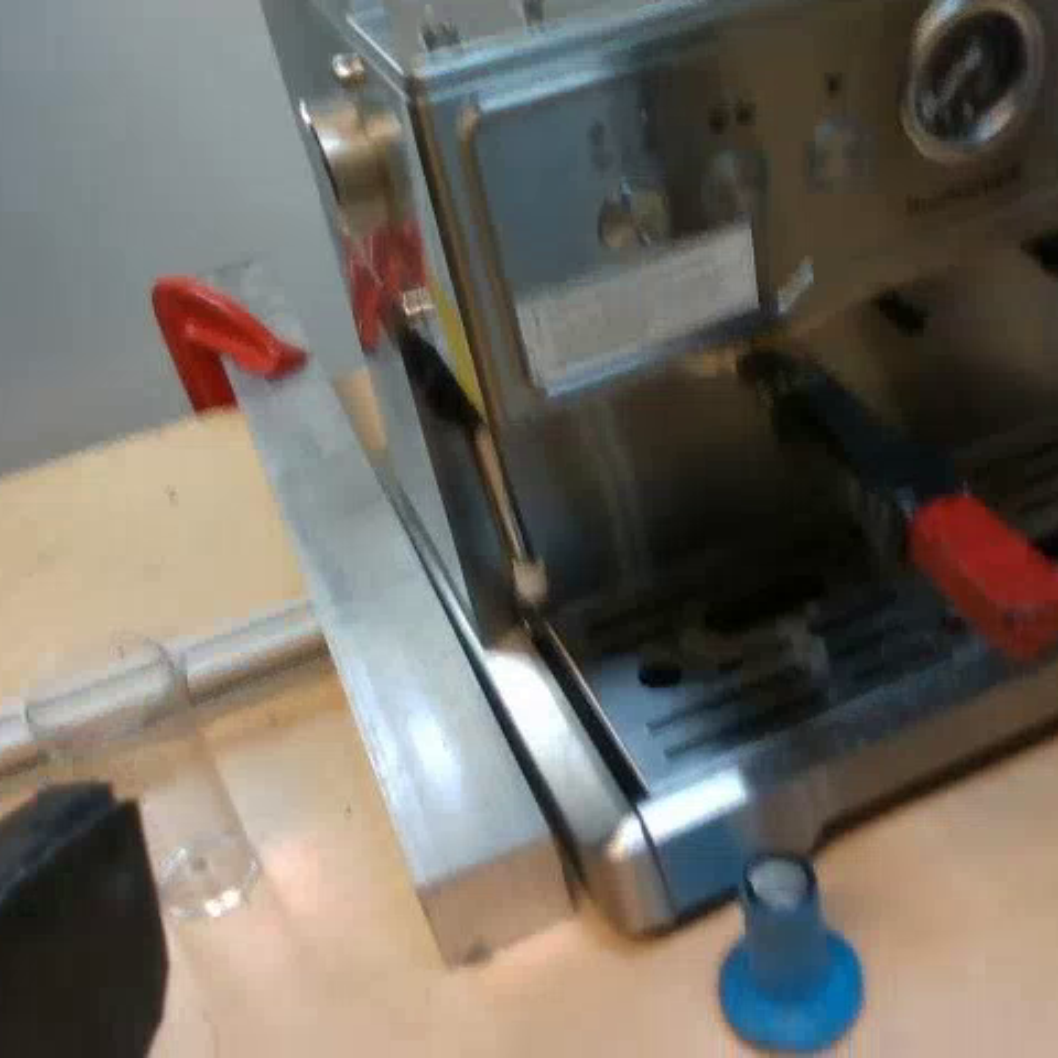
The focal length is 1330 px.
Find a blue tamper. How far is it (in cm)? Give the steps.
Position in the image: (787, 979)
Endpoints: (730, 950), (858, 960)
Span in the image = sqrt((858 - 730)^2 + (960 - 950)^2) = 128 px
True span ≈ 4.4 cm
Distance from the camera = focal length * true span / span in the image = 1330 * 4.4 / 128 = 45.7 cm
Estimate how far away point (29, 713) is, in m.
0.472
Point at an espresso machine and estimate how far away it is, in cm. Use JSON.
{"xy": [814, 265], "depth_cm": 38.4}
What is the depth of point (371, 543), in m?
0.622
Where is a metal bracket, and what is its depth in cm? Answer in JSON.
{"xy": [373, 662], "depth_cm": 56.1}
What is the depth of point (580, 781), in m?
0.492
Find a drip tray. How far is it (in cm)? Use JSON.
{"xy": [968, 719], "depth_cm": 50.4}
